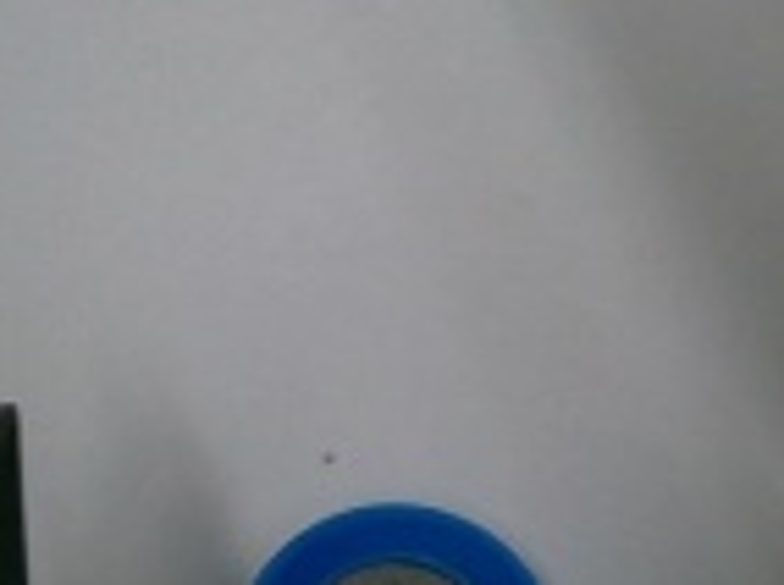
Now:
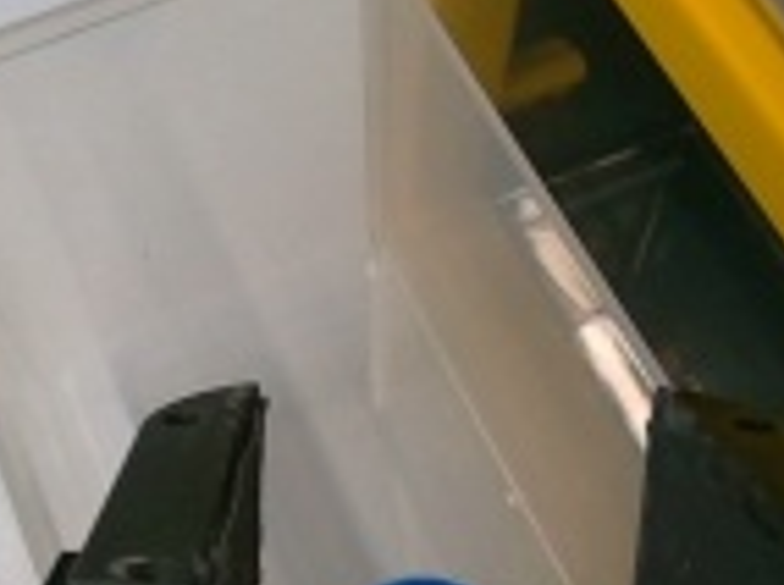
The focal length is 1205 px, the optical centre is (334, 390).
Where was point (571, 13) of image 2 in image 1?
out of view
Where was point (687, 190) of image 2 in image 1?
out of view
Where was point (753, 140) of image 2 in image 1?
out of view
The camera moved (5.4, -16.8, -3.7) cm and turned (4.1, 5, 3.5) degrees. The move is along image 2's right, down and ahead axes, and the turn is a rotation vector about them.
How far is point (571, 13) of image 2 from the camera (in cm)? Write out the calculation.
In image 1: out of view, so can't triangulate
Estimated depth ≈ 20.1 cm
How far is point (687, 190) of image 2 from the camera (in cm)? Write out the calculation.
In image 1: out of view, so can't triangulate
Estimated depth ≈ 24.2 cm
